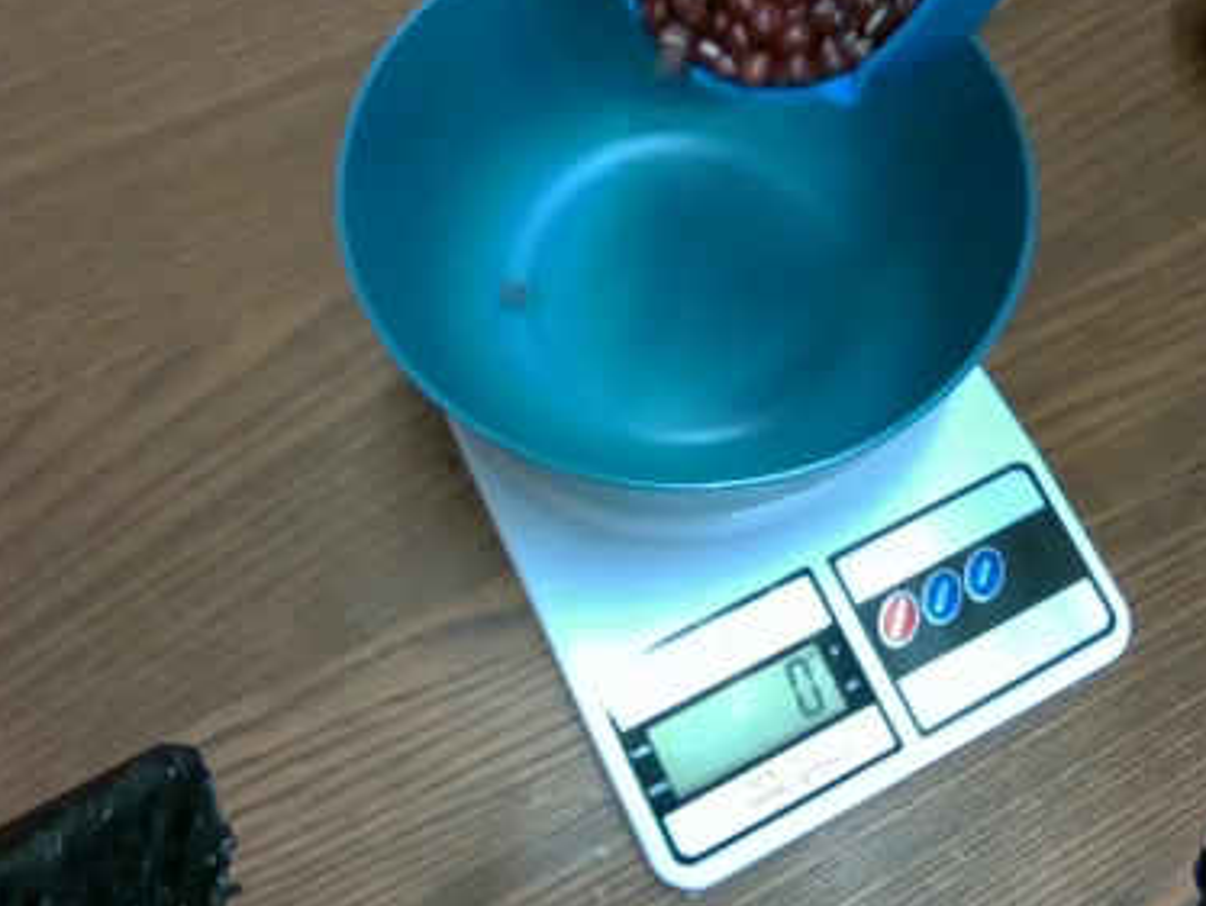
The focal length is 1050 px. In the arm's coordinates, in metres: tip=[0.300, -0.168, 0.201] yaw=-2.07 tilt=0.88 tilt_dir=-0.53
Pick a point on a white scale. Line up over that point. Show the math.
White scale: at (807, 633)
Spot straight below the gripper: (697, 875)
Offset right in the image ≈ 0.030 m
Offset up in the image ≈ 0.063 m
Image right, in the arm's axes = (cos(yaw), sin(yaw)) = (cos(-2.07), sin(-2.07)) = (-0.479, -0.878)
Image up, in the arm's axes = (-sin(yaw), cos(yaw)) = (0.878, -0.479)
Move = offset right × image right + offset up × image up = 0.030 × (-0.479, -0.878) + 0.063 × (0.878, -0.479) = (0.041, -0.057) m
Target = tip + move = (0.300, -0.168) + (0.041, -0.057) = (0.341, -0.225) m
Length of the move = √(0.041² + (-0.057)²) = 0.070 m
Lined up before moving (within 0.02 m)? 0.070 ≥ 0.02, so no
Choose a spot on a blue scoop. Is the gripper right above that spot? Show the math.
Blue scoop: at (936, 30)
Spot straight below the gripper: (697, 875)
Offset right in the image ≈ 0.039 m
Offset up in the image ≈ 0.141 m
Image right, in the arm's axes = (cos(yaw), sin(yaw)) = (cos(-2.07), sin(-2.07)) = (-0.479, -0.878)
Image up, in the arm's axes = (-sin(yaw), cos(yaw)) = (0.878, -0.479)
Move = offset right × image right + offset up × image up = 0.039 × (-0.479, -0.878) + 0.141 × (0.878, -0.479) = (0.105, -0.102) m
Target = tip + move = (0.300, -0.168) + (0.105, -0.102) = (0.405, -0.270) m
Length of the move = √(0.105² + (-0.102)²) = 0.146 m
Lined up (within 0.02 m)? 0.146 ≥ 0.02, so no
